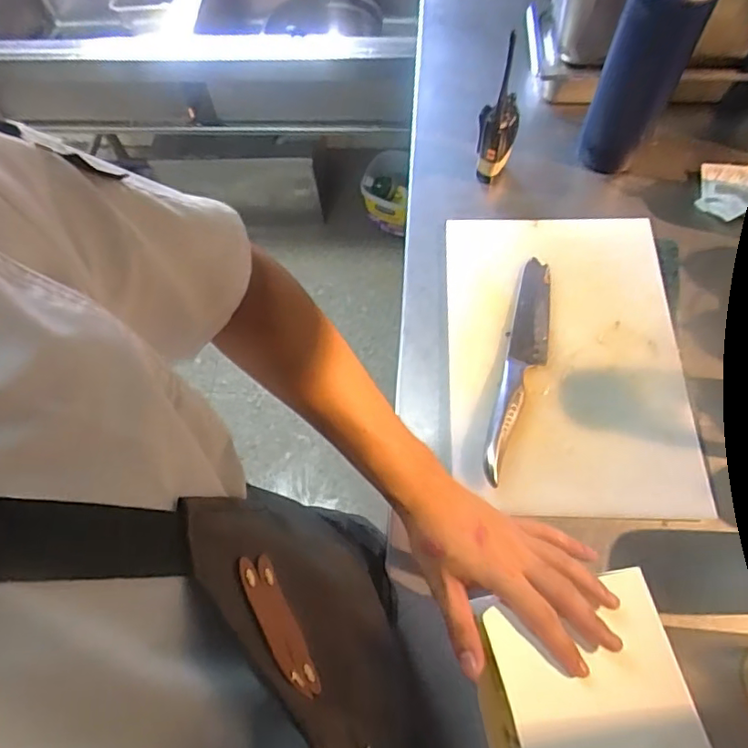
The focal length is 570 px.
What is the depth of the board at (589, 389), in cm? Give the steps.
Endpoints: (581, 219), (581, 518)
Real size ≈ 34.6 cm
Apparent size = 518 − 219 = 299 px
Depth = focal length × real size / apparent size = 570 × 34.6 / 299 = 66.0 cm
